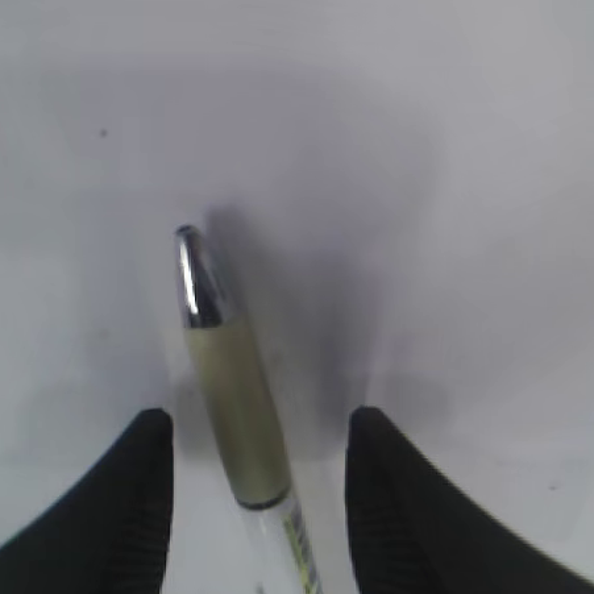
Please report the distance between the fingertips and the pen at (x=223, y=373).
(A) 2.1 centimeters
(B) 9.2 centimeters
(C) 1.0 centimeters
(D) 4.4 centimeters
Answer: A
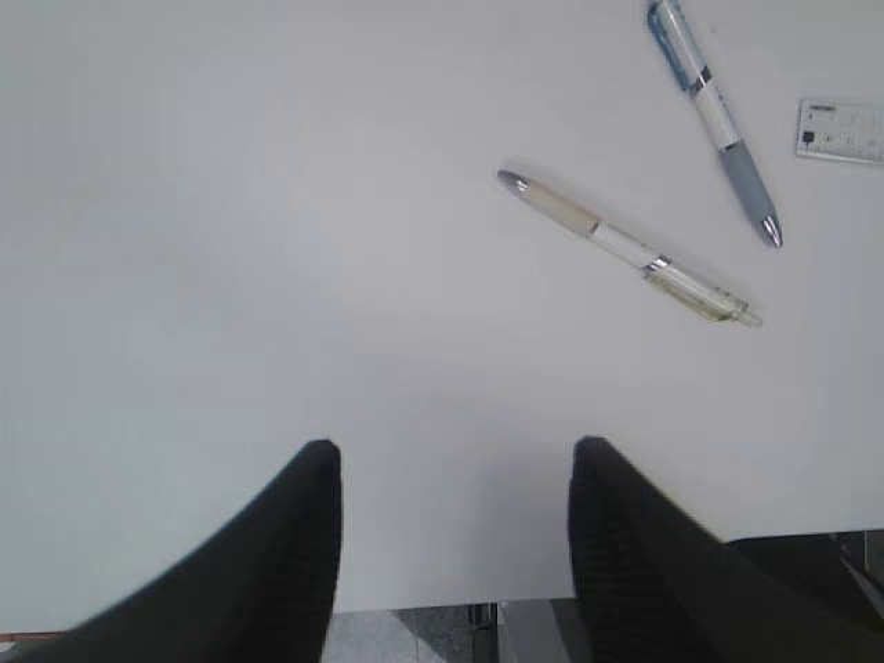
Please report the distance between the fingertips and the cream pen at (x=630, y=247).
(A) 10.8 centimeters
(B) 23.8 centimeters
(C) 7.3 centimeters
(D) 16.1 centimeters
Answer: B
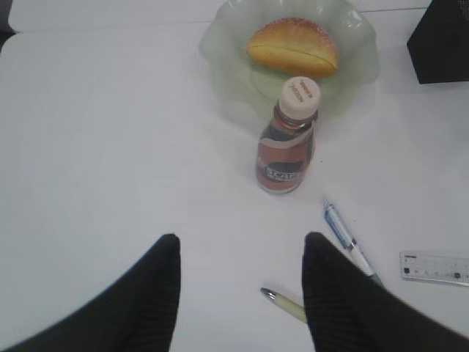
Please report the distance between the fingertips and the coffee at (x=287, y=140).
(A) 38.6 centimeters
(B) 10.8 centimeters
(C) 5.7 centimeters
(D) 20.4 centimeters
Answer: D
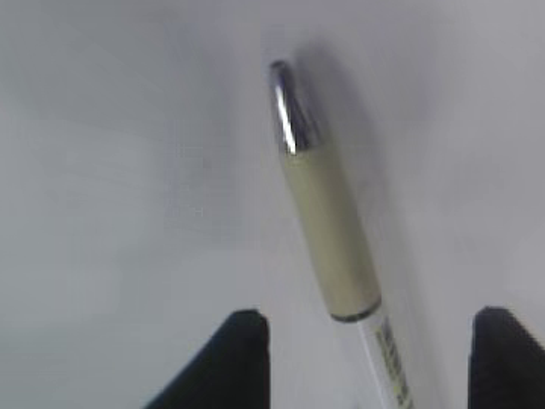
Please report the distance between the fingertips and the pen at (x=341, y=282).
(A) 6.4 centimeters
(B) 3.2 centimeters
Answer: B
